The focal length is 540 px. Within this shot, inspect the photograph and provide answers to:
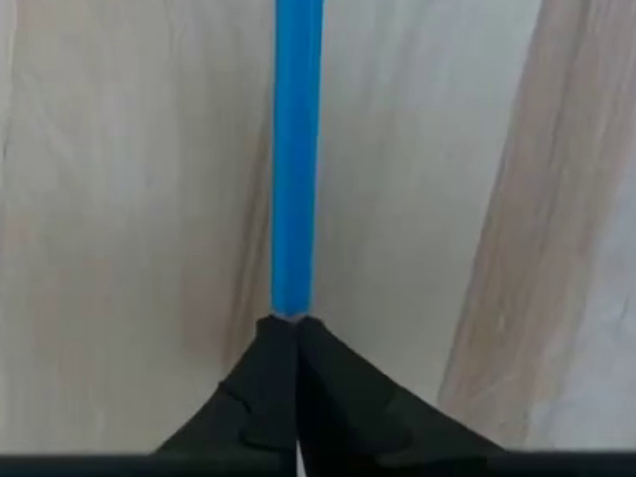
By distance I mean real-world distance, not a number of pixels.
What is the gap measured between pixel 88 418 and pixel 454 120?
0.308 ft

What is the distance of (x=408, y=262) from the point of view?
0.109m

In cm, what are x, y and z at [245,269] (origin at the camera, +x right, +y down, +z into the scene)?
(-1.4, 0.6, 10.4)

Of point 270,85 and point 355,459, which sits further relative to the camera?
point 270,85

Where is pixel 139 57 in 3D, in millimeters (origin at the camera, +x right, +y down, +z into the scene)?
(-32, -33, 94)

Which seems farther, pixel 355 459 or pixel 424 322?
pixel 424 322

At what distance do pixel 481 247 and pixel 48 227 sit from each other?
0.277 feet

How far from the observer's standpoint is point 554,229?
0.369 feet

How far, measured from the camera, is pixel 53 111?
0.305ft

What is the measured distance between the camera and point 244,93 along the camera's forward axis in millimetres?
98

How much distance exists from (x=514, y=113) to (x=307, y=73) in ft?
0.132

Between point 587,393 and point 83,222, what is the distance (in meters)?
0.110

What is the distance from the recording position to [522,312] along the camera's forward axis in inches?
4.53

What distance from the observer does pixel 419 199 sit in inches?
4.21

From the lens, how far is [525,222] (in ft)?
0.365

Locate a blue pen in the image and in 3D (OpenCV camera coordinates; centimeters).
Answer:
[298,133], at (-0.4, -1.9, 9.8)

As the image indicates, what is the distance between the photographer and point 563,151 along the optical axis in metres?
0.110

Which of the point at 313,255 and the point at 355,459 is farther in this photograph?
the point at 313,255
